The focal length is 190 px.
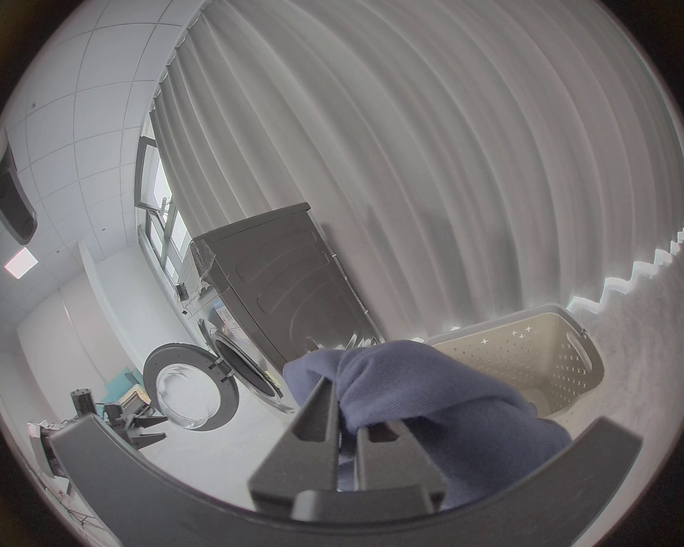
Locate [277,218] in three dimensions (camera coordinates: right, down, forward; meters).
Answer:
(-0.182, -0.149, 0.487)

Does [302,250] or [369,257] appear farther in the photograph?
[369,257]

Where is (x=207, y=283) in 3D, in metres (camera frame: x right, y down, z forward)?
(-0.263, 0.021, 0.309)

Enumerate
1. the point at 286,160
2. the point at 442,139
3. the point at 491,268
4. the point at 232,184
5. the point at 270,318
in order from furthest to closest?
the point at 232,184 → the point at 286,160 → the point at 491,268 → the point at 442,139 → the point at 270,318

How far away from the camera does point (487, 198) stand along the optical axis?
0.489m

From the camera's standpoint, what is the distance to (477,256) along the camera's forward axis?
1.875 ft

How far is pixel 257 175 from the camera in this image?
762 mm

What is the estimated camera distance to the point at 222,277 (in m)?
0.329

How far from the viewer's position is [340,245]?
77.1 cm

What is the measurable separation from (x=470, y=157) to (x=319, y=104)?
55.5 centimetres

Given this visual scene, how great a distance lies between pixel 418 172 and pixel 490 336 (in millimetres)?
537

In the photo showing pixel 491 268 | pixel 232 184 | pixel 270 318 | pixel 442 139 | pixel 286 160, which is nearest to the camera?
pixel 270 318

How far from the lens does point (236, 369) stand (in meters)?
0.639

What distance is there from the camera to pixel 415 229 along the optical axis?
690 millimetres

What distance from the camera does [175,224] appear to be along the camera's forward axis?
1.966 m

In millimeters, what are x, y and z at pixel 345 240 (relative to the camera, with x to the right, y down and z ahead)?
(12, -135, 772)

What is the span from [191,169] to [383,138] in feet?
4.245

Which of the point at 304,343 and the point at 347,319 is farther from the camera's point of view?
the point at 347,319

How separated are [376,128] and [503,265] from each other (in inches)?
26.97

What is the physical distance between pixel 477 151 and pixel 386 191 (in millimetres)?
339

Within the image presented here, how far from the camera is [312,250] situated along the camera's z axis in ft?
1.848

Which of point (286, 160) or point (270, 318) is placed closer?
point (270, 318)

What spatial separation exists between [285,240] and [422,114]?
1.963 ft
